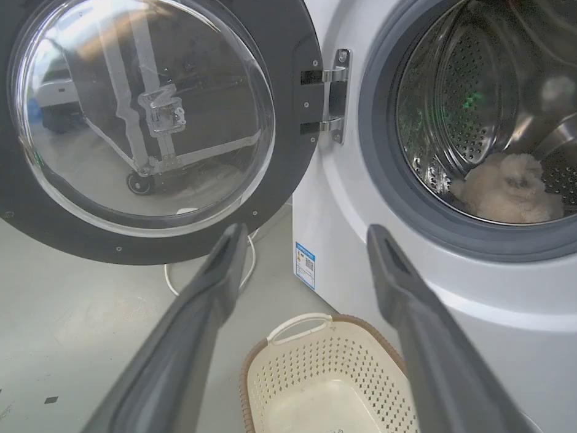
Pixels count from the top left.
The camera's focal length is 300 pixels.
Q1. Checking: how far is point (x=31, y=68) from my camera right now?
A1. Approximately 30.1 centimeters

Q2. Checking: how far is point (x=346, y=15) from my camera right now?
A2. Approximately 41.2 centimeters

Q3. Checking: how far is point (x=198, y=11) from my camera right now?
A3. Approximately 29.4 centimeters

Q4. Checking: how far is point (x=355, y=225) from my camera right now?
A4. Approximately 53.3 centimeters

